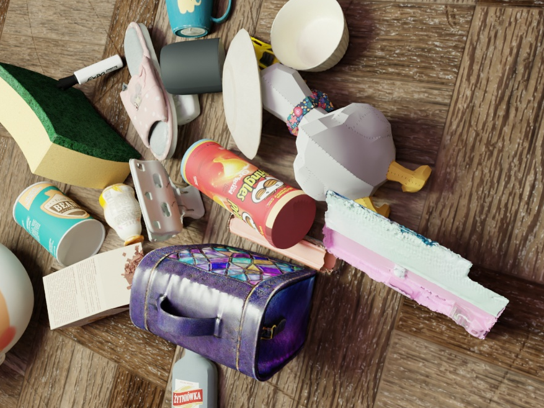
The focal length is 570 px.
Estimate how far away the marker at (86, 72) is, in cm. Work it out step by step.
Opposite edges: (57, 86), (122, 59)
True span parallel to the image plane ≈ 13.0 cm
Apparent span = √((122 − 57)² + (86 − 59)²) = 70 px
Depth = focal length × true span / apparent span = 570 × 13.0 / 70 = 105.9 cm
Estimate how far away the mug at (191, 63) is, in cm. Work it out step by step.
Opposite edges: (159, 62), (223, 62)
True span parallel to the image plane ≈ 10.5 cm
Apparent span = 223 − 159 = 64 px
Depth = focal length × true span / apparent span = 570 × 10.5 / 64 = 93.5 cm
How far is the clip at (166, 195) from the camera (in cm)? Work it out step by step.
Opposite edges: (139, 159), (162, 241)
True span parallel to the image plane ≈ 13.4 cm
Apparent span = √((162 − 139)² + (241 − 159)²) = 85 px
Depth = focal length × true span / apparent span = 570 × 13.4 / 85 = 89.9 cm
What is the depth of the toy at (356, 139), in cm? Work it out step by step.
Opposite edges: (262, 69), (389, 213)
True span parallel to the image plane ≈ 25.3 cm
Apparent span = √((389 − 262)² + (213 − 69)²) = 192 px
Depth = focal length × true span / apparent span = 570 × 25.3 / 192 = 75.1 cm
